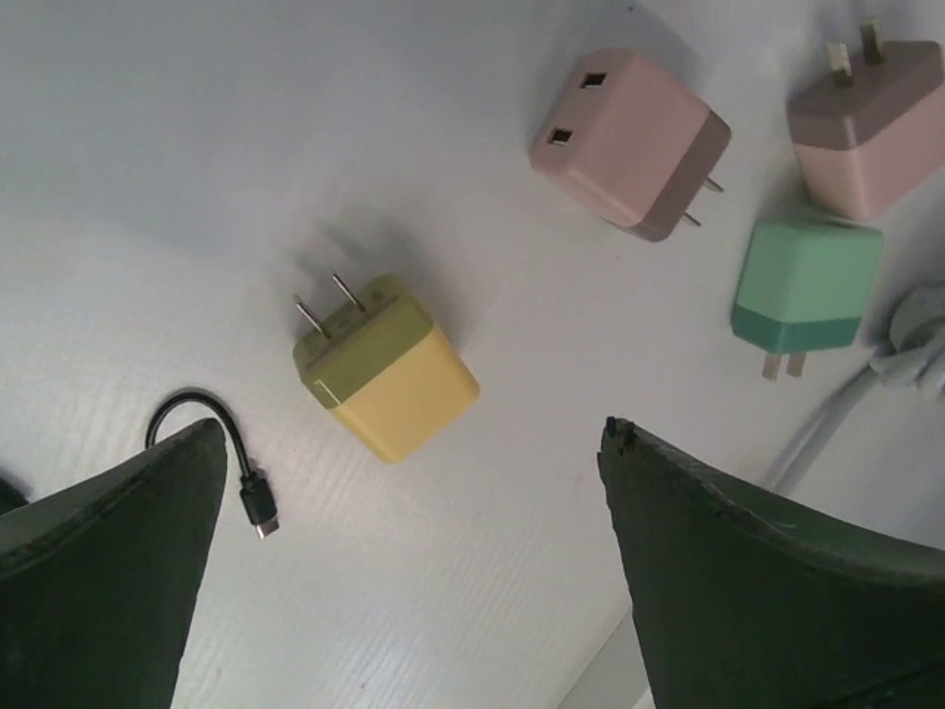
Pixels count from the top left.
[request] If the photo is rotated 180 degrees, on which side of the teal plug at x=812, y=259 does the pale pink plug at x=634, y=136 appear, right or left?
Options: left | right
[reply] right
[request] Between the teal plug at x=812, y=259 and the image centre, which has the larger pixel x-coordinate, the object or the centre?
Options: the centre | the object
[reply] the object
[request] A horizontal line sweeps down the photo from the top edge. Which of the pale pink plug at x=634, y=136 or the teal plug at x=812, y=259 does it touch first?
Options: the teal plug | the pale pink plug
[reply] the pale pink plug
[request] In a vertically flipped version of this photo, is the pale pink plug at x=634, y=136 on the right or left?
Options: left | right
[reply] right
